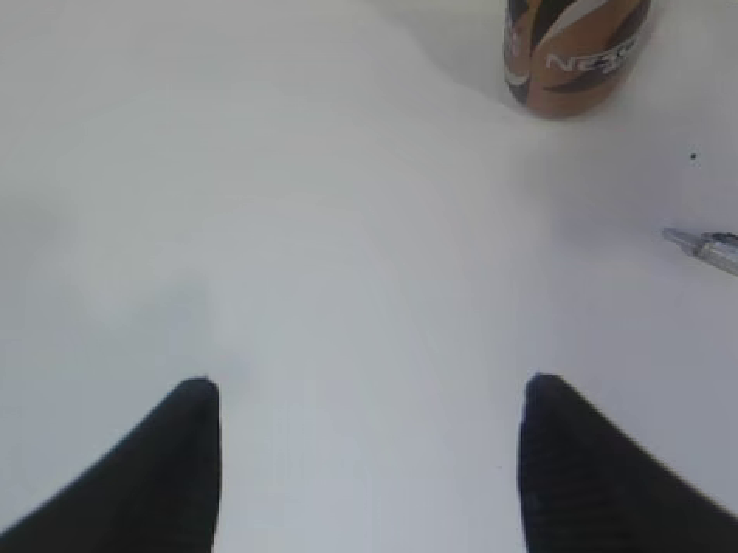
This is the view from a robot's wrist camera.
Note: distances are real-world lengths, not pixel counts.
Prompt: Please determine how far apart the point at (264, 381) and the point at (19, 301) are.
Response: 5.4 in

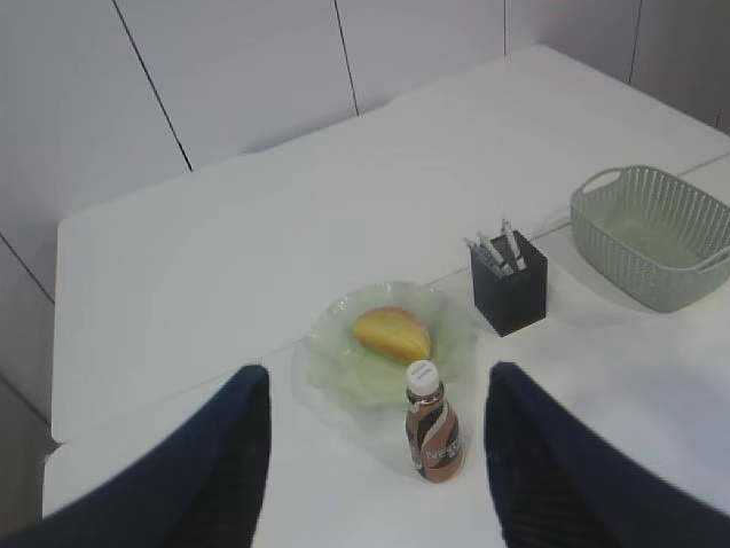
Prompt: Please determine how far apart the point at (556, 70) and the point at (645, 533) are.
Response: 54.7 in

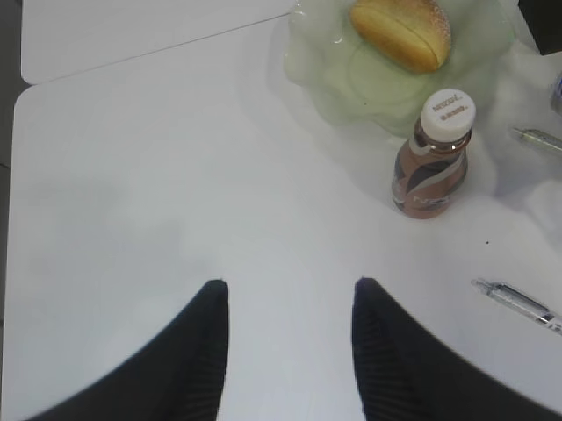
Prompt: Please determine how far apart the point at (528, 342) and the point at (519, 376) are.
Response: 1.2 in

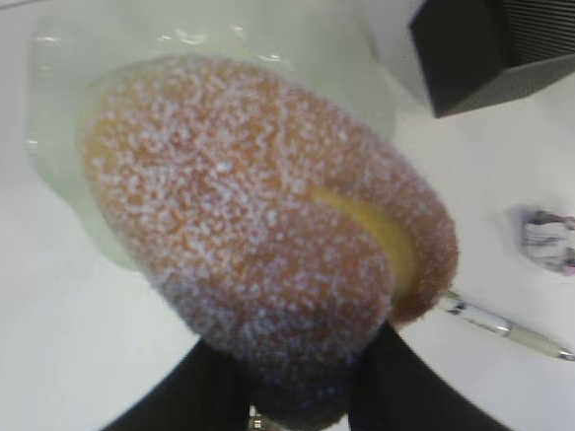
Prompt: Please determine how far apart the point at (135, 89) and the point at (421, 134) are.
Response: 11.5 in

